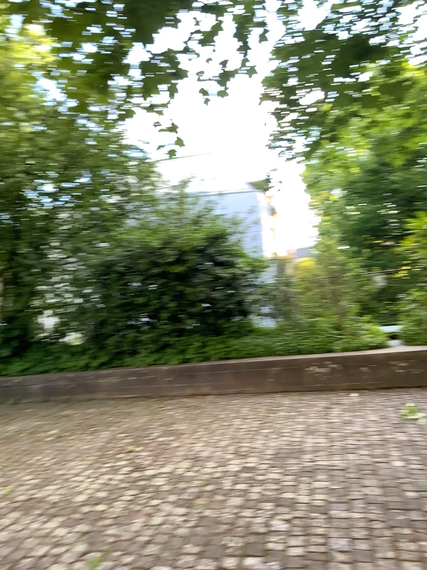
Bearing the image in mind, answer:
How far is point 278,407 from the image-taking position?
4957mm

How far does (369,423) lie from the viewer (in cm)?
408

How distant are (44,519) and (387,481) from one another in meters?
2.07

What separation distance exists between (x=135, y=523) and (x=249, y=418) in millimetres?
2083

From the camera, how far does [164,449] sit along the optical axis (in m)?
3.83

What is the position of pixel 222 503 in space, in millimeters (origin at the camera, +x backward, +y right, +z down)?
(-2818, 59, 1330)

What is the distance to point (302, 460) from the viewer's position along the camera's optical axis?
336 centimetres

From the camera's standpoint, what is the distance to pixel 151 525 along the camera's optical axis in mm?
2619

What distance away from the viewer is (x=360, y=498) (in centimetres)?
274

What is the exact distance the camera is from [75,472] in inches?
136

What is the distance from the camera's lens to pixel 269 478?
3.10m

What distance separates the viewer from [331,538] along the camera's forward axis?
2361 mm

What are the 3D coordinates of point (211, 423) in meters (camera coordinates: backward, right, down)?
(-4.53, -0.01, 1.37)

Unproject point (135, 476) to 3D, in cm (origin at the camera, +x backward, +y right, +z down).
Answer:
(-330, -53, 137)
